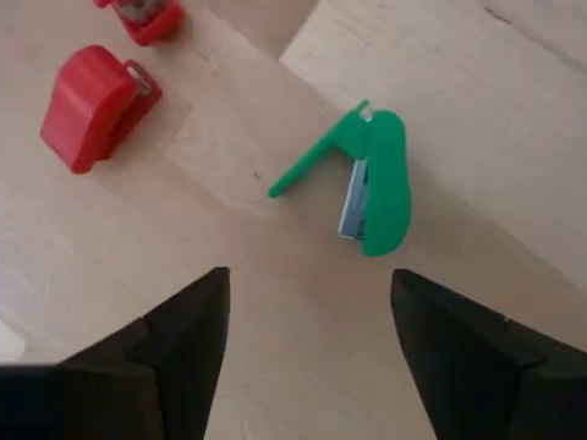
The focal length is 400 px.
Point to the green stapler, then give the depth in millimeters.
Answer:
(358, 183), 111 millimeters

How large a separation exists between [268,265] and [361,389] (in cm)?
4.8

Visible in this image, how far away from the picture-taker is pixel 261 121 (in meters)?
0.12

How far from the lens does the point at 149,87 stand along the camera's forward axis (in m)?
0.12

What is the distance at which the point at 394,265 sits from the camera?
11.8 cm

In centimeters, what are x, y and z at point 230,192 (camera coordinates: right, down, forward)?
(-2.0, -0.9, 12.4)

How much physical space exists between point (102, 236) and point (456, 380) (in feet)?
0.38

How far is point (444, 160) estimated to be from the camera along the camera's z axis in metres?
0.11

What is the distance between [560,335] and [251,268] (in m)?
0.09

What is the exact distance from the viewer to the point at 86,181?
0.13 m

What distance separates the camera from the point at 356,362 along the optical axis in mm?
123

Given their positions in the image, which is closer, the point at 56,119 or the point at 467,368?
the point at 467,368

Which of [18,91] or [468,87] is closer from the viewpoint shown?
[468,87]

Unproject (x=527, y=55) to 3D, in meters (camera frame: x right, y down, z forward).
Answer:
(0.061, -0.043, 0.106)

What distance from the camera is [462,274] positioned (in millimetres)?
115

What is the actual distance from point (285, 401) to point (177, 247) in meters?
0.06

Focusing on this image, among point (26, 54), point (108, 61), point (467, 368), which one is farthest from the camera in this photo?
point (26, 54)

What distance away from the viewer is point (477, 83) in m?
0.11
